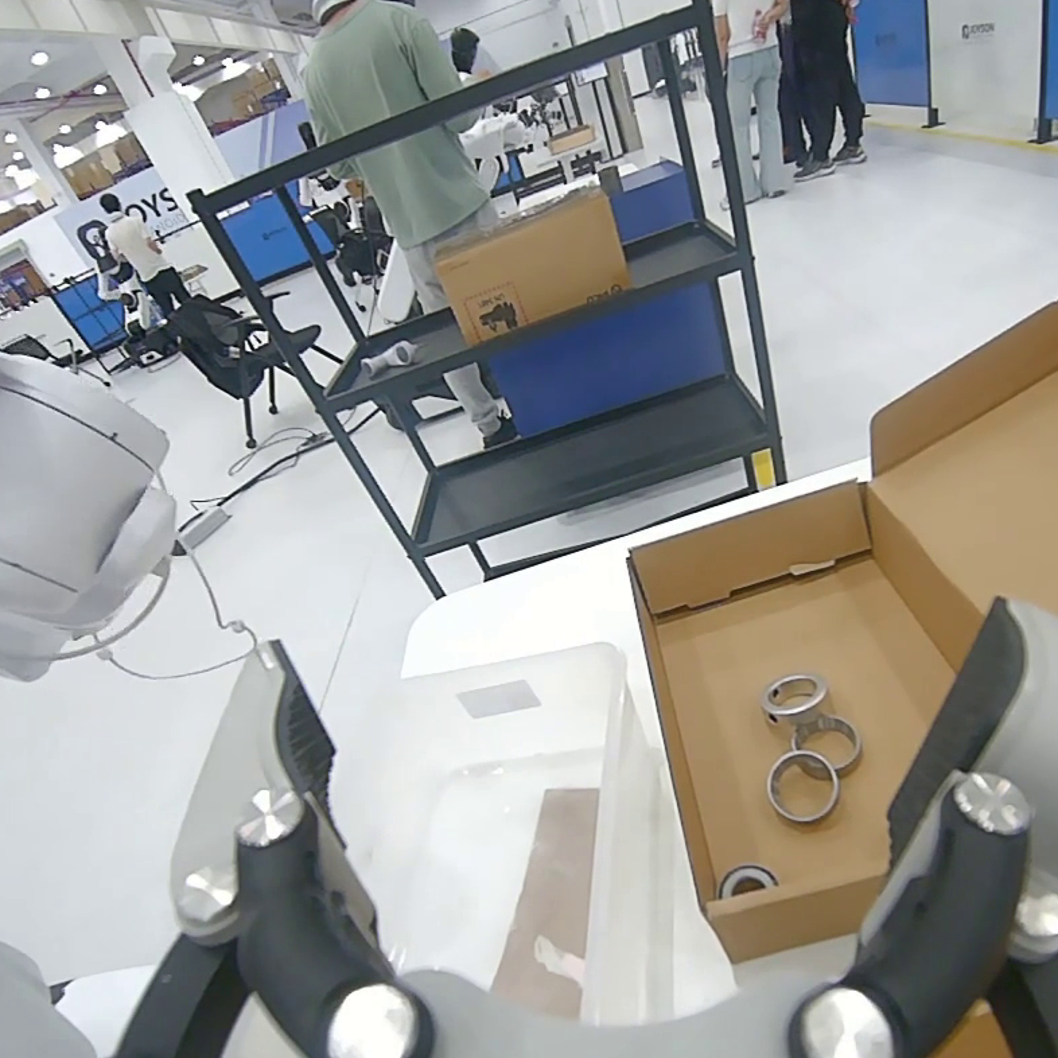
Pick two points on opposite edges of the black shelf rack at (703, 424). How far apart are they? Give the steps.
Real size ~ 74.8 cm
Edges: (446, 97), (604, 501)
Size in pixels = sqrt((604 - 446)**2 + (501 - 97)**2) = 434 px
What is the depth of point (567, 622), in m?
0.631
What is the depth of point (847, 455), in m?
1.908
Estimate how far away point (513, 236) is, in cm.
107.0
